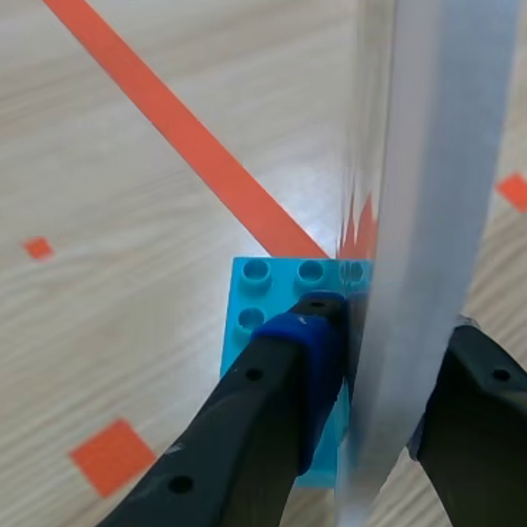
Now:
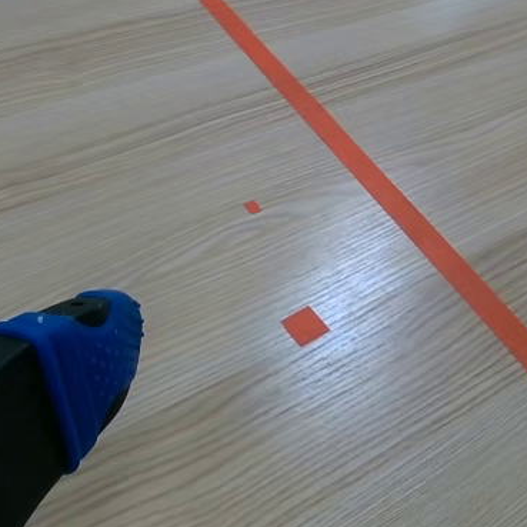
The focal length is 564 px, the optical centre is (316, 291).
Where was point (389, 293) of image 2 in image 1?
hidden
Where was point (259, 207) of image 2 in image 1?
[49, 248]
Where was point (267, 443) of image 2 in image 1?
out of view
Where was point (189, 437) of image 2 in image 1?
out of view
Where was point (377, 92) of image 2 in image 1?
[242, 57]
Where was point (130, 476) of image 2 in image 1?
out of view
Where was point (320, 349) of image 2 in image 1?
hidden
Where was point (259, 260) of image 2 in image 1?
[42, 341]
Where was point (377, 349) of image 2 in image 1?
hidden
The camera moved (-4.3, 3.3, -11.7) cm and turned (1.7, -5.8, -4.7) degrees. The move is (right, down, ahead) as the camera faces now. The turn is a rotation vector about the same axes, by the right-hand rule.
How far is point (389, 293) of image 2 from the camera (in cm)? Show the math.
In image 1: hidden, so can't triangulate
Depth by eye ≈ 31.0 cm
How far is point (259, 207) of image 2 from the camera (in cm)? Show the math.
In image 1: (49, 248)
Lens distortion: small
With the camera's turn undone = (49, 248) rotated by (-1.7, 5.8, 4.7) degrees = (120, 248)
Shift in x = 120 - 259 = -139 px
Pixels from centre = 120 - 316 = -196 px
Depth = (focal length * move right - pixels from centre * move ahead) / shift = (564 * (-4.3) - (-196) * (-11.7)) / (-139) = (-2425.2 - 2293.2) / (-139) = -4718.4 / (-139) = 33.9 cm
